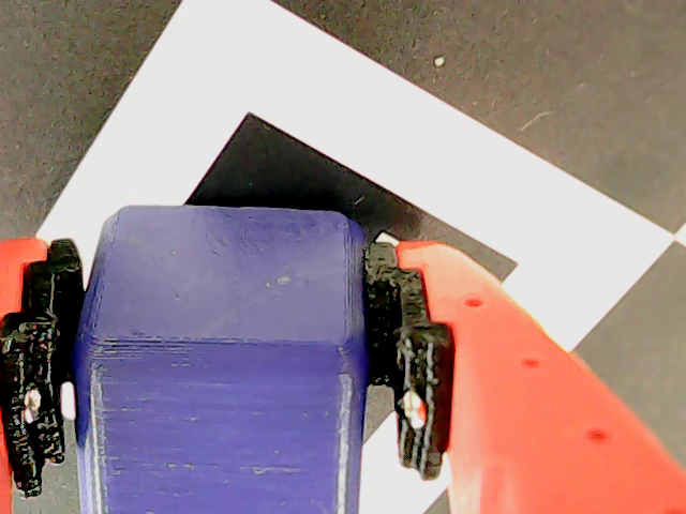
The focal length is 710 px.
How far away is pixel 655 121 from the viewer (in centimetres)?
6.6

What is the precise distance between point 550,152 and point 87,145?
45 millimetres

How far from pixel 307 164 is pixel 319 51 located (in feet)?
0.036

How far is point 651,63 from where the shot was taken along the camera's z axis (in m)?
0.064

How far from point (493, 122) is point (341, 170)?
0.050 ft

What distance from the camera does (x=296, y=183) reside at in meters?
0.069

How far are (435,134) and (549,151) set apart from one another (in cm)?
1.1

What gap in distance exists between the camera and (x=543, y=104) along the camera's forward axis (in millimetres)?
66

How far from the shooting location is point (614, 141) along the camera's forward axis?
0.220 ft

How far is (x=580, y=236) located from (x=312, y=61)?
0.032 m

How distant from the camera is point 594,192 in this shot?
69mm

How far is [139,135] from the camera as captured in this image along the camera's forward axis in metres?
0.067

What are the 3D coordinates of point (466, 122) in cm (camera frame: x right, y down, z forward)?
(0.9, -1.2, 6.7)

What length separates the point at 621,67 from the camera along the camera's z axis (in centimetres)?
6.4

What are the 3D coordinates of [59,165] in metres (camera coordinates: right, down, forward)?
(-0.031, -0.009, 0.069)

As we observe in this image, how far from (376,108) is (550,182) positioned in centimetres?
1.9

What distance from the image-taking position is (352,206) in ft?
0.231

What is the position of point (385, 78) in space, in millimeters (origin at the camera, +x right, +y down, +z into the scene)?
(2, -16, 65)
